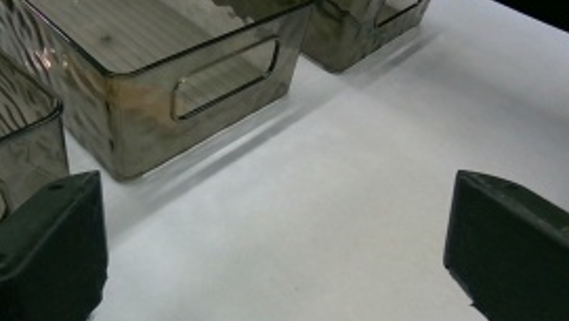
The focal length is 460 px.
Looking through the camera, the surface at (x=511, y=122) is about 37.3 cm away.
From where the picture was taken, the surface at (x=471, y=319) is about 24.1 cm away.
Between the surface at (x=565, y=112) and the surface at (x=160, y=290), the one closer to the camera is the surface at (x=160, y=290).
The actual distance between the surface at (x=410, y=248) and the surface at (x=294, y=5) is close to 16.8 cm.
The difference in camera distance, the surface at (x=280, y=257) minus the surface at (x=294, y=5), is -5.8 cm.
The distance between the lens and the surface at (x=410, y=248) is 26.4 cm.
